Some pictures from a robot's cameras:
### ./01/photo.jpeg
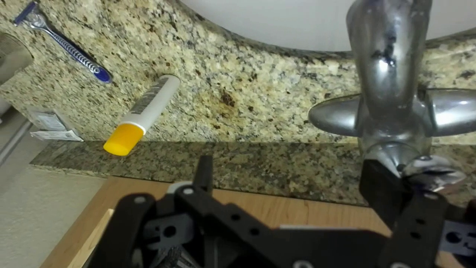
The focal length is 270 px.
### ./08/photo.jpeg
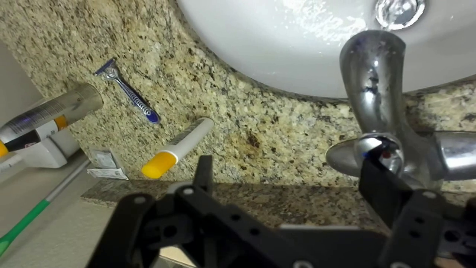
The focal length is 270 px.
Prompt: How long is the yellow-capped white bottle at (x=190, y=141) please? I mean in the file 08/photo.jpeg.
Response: Approx. 11.8 centimeters.

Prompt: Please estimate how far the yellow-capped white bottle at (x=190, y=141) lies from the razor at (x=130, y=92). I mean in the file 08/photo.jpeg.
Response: Approx. 16.9 centimeters.

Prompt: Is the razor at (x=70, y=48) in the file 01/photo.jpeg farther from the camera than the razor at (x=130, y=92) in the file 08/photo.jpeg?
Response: No.

